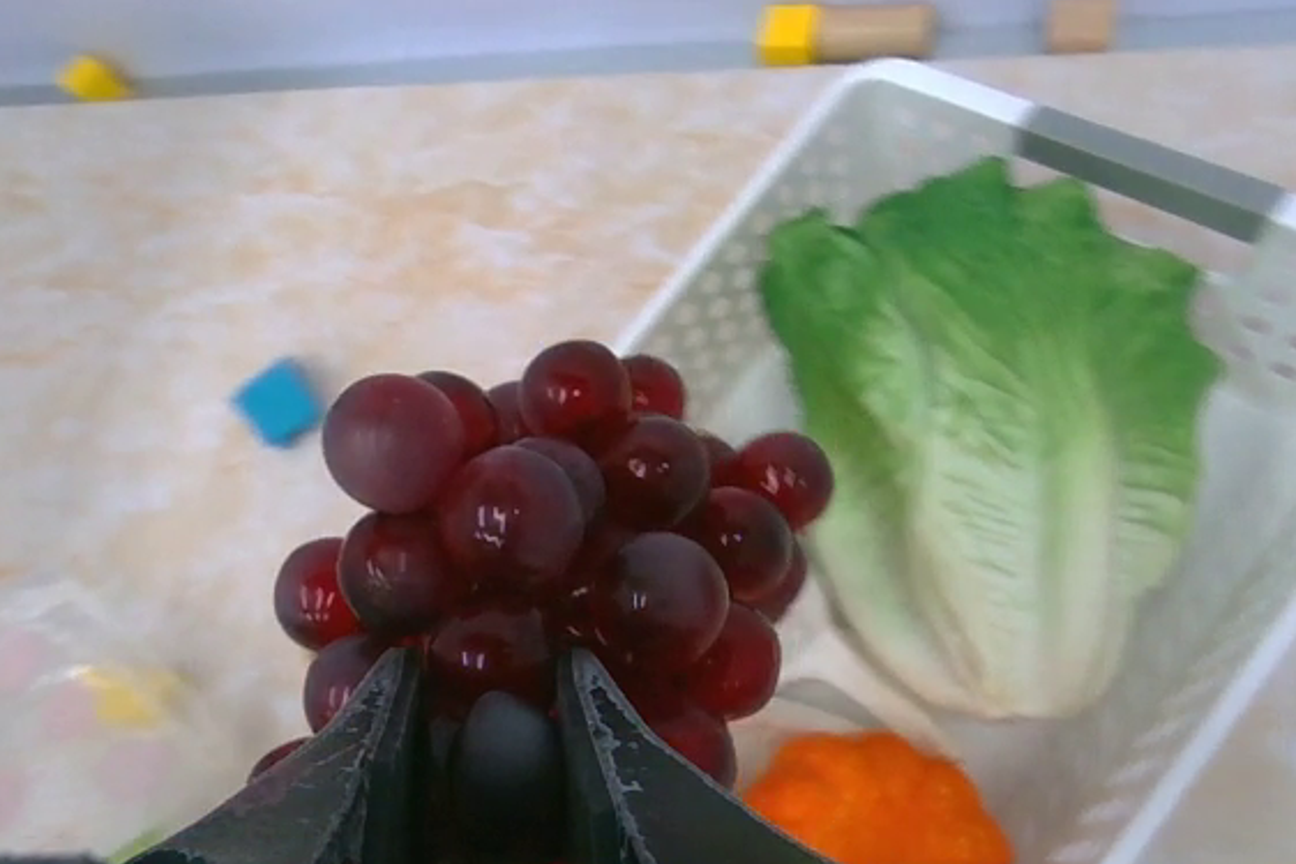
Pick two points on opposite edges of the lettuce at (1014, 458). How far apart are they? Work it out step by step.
Real size ≈ 16.7 cm
Edge pixels: (959, 174), (1064, 715)
Apparent size = √((1064 − 959)² + (715 − 174)²) = 551 px
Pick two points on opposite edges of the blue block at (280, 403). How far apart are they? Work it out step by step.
Real size ≈ 3.5 cm
Edge pixels: (259, 373), (303, 435)
Apparent size = √((303 − 259)² + (435 − 373)²) = 76 px
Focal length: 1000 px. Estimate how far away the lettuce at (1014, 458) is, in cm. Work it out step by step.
Distance = focal length × real size ÷ apparent size = 1000 × 16.7 ÷ 551 = 30.3 cm
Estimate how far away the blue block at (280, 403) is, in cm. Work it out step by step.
Distance = focal length × real size ÷ apparent size = 1000 × 3.5 ÷ 76 = 46.1 cm
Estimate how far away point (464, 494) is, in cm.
14.4
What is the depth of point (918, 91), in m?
0.349
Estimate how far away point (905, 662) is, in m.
0.311
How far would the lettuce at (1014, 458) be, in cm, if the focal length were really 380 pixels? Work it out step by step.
Distance = focal length × real size ÷ apparent size = 380 × 16.7 ÷ 551 = 11.5 cm
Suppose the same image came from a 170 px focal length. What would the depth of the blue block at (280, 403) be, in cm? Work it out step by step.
Distance = focal length × real size ÷ apparent size = 170 × 3.5 ÷ 76 = 7.8 cm
